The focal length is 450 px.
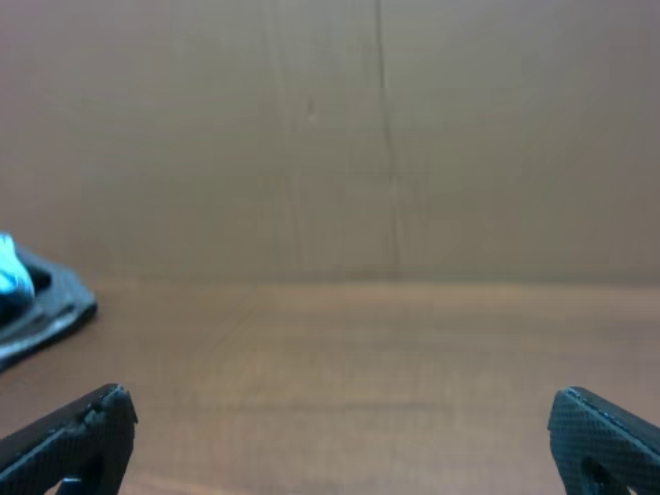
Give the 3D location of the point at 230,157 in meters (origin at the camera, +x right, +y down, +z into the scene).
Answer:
(-0.146, -0.132, 0.657)

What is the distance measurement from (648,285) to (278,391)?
0.481m

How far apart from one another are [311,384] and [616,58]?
1.625 feet

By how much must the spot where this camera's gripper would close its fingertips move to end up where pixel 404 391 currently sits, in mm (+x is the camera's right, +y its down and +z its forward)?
(69, 102, 327)

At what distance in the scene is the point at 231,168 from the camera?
26.12 inches

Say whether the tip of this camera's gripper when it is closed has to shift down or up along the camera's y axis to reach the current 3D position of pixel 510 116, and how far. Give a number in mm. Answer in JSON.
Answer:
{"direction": "up", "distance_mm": 198}

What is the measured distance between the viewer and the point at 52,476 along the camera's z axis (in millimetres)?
71

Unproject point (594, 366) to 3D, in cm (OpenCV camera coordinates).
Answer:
(25.5, 11.5, 42.1)

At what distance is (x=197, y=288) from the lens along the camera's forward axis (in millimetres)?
715

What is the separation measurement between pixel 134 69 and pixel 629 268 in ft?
2.409

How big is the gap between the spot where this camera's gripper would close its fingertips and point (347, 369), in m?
0.382

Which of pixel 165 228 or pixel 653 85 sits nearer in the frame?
pixel 653 85

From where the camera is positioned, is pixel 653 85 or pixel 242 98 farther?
pixel 242 98

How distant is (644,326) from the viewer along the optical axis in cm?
47.3

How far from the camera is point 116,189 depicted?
2.393 ft

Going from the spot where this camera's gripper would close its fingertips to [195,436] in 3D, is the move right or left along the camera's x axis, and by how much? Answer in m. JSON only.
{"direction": "left", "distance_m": 0.121}

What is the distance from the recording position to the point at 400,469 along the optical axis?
0.336 metres

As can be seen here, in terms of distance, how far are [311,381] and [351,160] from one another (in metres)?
0.308

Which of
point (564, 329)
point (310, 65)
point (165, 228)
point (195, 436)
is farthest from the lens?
point (165, 228)

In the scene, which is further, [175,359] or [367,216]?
[367,216]

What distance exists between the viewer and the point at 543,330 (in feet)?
1.607

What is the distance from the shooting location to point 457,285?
623 millimetres

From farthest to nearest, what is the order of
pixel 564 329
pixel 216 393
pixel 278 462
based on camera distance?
pixel 564 329 > pixel 216 393 > pixel 278 462

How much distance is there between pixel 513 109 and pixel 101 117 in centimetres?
59.6

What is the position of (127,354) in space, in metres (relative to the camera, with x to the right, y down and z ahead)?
(-0.245, 0.129, 0.544)

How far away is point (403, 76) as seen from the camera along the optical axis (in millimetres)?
560

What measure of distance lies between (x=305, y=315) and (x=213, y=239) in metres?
0.225
